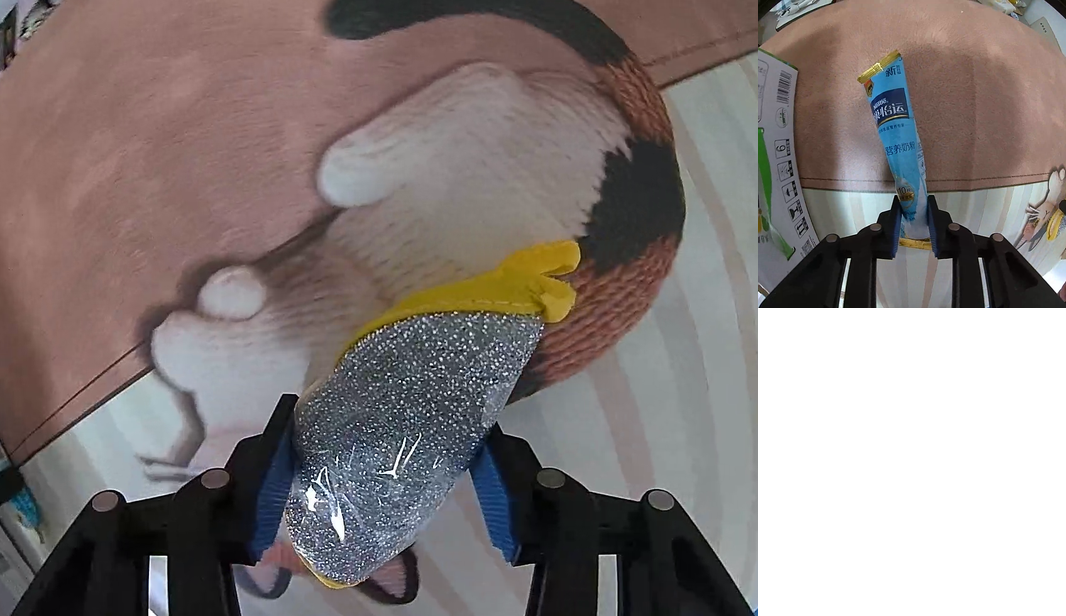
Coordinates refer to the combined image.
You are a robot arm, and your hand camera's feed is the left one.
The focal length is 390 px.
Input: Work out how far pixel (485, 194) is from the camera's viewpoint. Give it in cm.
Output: 10.9 centimetres
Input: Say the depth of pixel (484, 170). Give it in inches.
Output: 4.2 inches
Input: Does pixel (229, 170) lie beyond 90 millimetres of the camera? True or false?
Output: true
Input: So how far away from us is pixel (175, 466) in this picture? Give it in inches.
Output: 5.3 inches
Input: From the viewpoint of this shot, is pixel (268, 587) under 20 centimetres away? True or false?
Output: true
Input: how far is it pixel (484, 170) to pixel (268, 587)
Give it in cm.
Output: 18.9 centimetres
